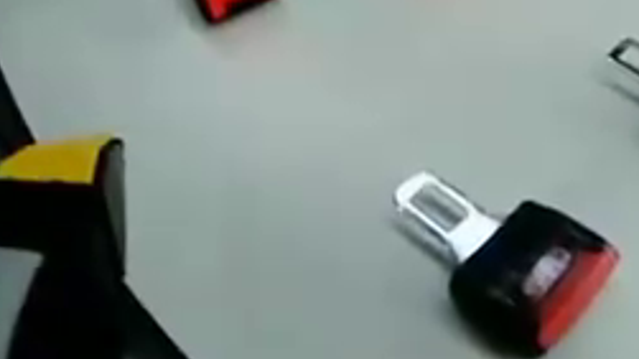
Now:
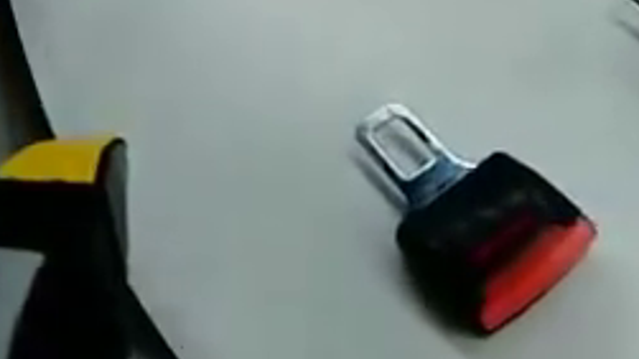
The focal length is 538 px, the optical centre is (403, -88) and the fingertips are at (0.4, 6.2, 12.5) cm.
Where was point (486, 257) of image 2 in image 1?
[532, 290]
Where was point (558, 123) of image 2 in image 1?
[566, 171]
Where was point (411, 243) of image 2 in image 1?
[461, 289]
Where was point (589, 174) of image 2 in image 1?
[599, 212]
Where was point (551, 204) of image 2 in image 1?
[582, 235]
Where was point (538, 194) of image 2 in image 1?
[570, 229]
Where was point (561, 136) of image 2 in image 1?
[570, 183]
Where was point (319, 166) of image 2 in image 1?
[358, 234]
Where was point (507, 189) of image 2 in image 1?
[540, 230]
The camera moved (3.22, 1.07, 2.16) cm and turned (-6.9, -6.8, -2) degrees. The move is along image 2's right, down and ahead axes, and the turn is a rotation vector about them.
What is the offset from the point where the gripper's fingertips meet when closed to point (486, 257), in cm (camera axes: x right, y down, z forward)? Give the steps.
Same point in image 1: (532, 290)
Lens distortion: too large to triangulate
Depth by eye ≈ 12.6 cm
Right of the camera ≈ 2.3 cm
Down from the camera ≈ 9.6 cm
Offset = (right, down, depth) - fingertips = (2.3, 9.6, 12.6) - (0.4, 6.2, 12.5) = (1.9, 3.4, 0.1) cm
Between the fingers? no
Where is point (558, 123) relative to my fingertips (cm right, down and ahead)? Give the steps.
Same point in image 1: (566, 171)
Lens distortion: too large to triangulate
Depth by eye ≈ 18.7 cm
Right of the camera ≈ 5.9 cm
Down from the camera ≈ 8.0 cm
Offset = (right, down, depth) - fingertips = (5.9, 8.0, 18.7) - (0.4, 6.2, 12.5) = (5.5, 1.8, 6.2) cm
Between the fingers? no
